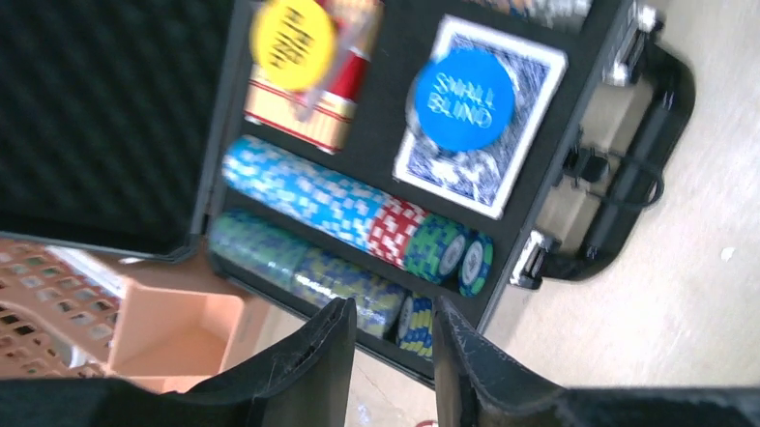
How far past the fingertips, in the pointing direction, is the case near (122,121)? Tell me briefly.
I'd say 16.1 centimetres.
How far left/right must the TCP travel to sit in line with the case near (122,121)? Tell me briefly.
Estimate: 18.7 centimetres to the left.
